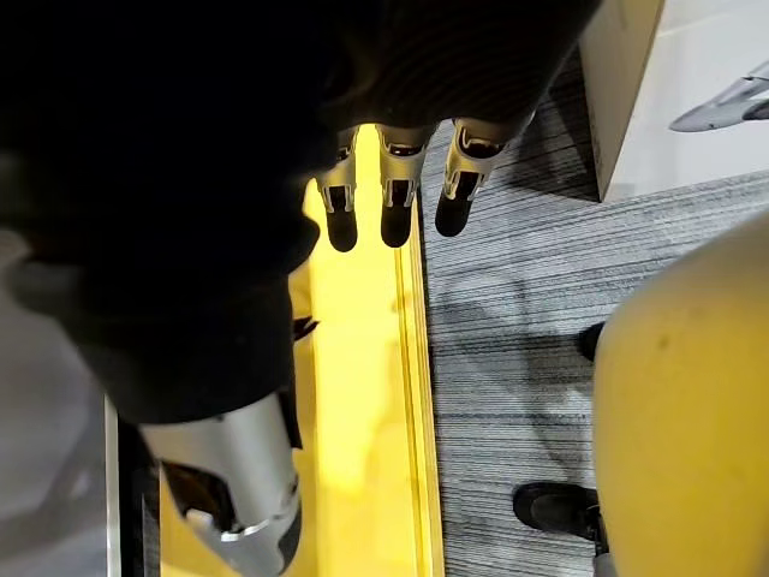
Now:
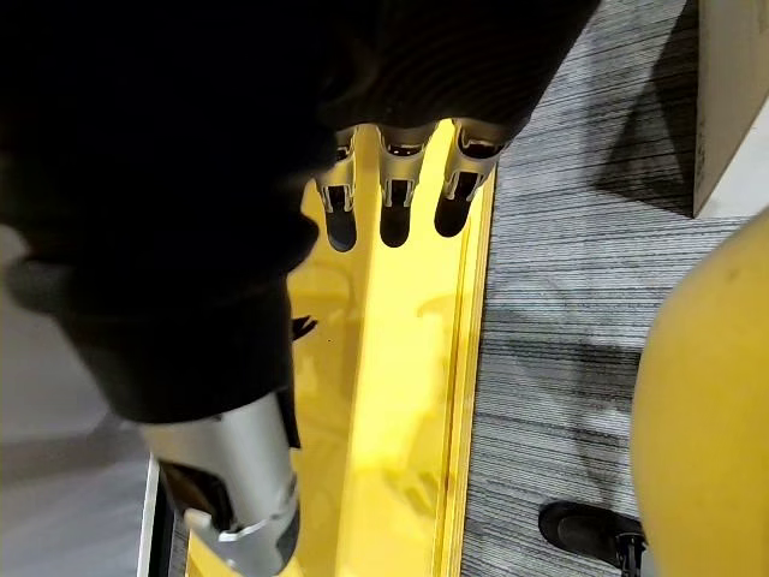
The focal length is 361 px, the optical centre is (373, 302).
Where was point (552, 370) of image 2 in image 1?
[501, 362]
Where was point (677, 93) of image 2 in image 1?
[567, 90]
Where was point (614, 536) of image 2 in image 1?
[584, 510]
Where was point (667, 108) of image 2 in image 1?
[561, 105]
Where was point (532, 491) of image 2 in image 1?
[503, 482]
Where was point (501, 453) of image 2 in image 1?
[468, 451]
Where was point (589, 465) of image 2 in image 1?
[550, 448]
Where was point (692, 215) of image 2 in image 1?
[599, 200]
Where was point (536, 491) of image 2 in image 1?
[506, 481]
